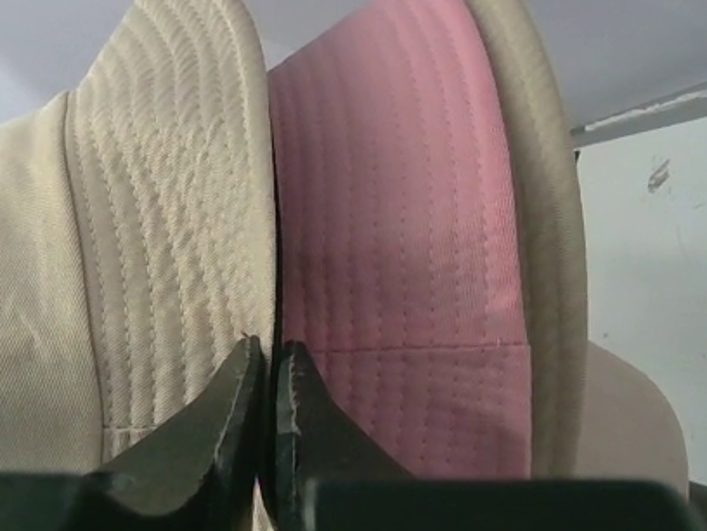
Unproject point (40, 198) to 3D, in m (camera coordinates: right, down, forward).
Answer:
(-0.087, -0.019, 0.182)

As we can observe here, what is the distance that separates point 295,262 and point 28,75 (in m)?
0.775

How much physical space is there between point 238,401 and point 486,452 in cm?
6.3

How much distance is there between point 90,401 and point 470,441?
9.4cm

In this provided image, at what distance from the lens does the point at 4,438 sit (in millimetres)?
165

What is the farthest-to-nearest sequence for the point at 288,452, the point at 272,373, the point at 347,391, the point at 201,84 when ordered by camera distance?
the point at 201,84
the point at 347,391
the point at 272,373
the point at 288,452

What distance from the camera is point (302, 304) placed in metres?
0.157

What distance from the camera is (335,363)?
153 millimetres

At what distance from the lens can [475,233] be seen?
15.0 centimetres

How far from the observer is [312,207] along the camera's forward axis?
16.3cm

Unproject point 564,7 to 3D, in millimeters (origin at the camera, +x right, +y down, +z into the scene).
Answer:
(176, -216, 585)

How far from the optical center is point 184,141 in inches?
6.83

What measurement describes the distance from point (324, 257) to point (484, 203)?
1.49 inches

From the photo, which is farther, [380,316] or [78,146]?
[78,146]

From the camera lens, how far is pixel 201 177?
0.553 feet

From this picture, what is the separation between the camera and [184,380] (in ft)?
0.535

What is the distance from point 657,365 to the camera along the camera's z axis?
21.83 inches

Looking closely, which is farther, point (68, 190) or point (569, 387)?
point (68, 190)

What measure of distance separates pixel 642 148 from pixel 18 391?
2.081 feet

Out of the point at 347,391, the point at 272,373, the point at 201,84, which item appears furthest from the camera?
the point at 201,84

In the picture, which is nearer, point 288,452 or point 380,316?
point 288,452

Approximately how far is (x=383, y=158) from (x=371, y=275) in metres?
0.028

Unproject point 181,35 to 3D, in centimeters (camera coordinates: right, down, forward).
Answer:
(-4.7, -6.2, 18.2)
